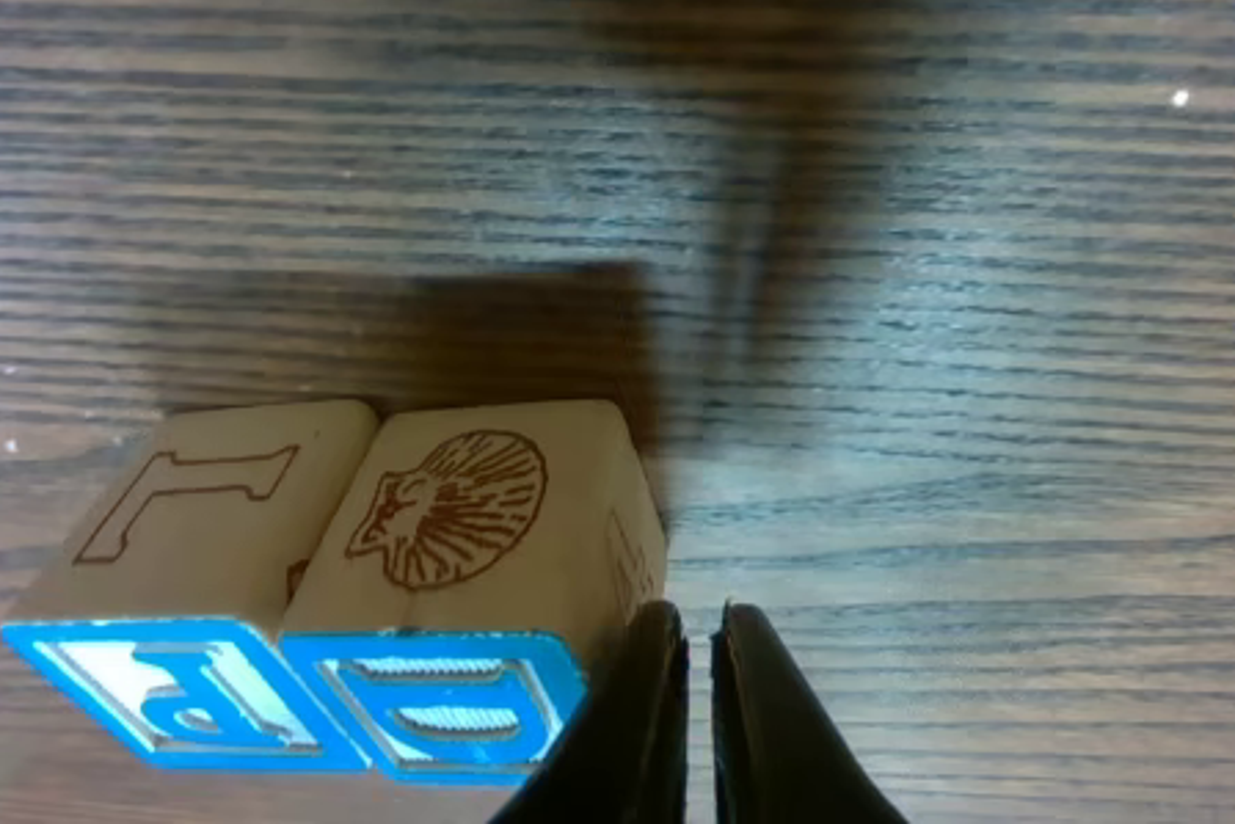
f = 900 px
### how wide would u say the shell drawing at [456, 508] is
Roughly 18mm.

